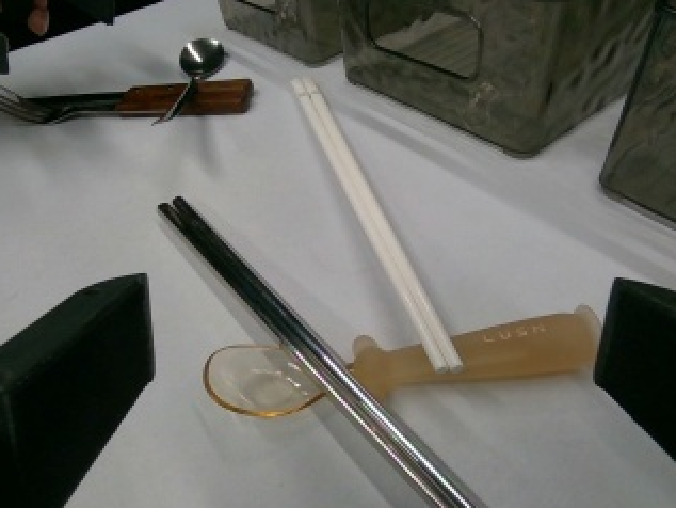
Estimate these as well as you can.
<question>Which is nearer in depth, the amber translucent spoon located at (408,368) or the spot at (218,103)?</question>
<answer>the amber translucent spoon located at (408,368)</answer>
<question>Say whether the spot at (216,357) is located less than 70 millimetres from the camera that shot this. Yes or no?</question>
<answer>no</answer>
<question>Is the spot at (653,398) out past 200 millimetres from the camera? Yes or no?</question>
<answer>no</answer>
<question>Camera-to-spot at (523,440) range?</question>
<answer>138 millimetres</answer>
